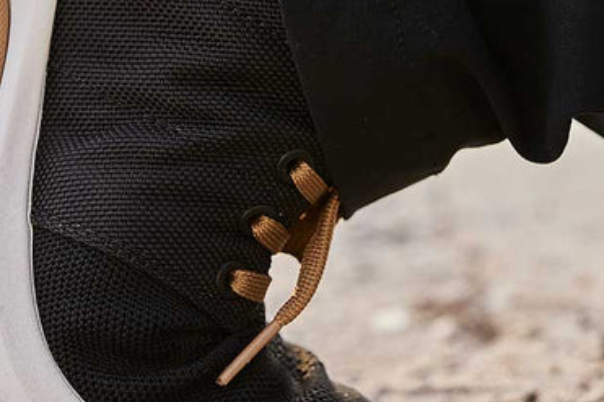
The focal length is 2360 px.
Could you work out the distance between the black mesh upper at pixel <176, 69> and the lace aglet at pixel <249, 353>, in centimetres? The distance is about 7.0 centimetres.
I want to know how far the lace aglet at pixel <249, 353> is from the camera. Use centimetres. I'd estimate 55.2 centimetres.
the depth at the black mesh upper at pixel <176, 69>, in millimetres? It's about 543 millimetres away.
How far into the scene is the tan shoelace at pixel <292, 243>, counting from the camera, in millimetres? 572 millimetres, roughly.
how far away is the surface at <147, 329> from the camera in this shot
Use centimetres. The depth is 54.0 centimetres.
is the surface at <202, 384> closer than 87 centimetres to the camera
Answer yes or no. Yes
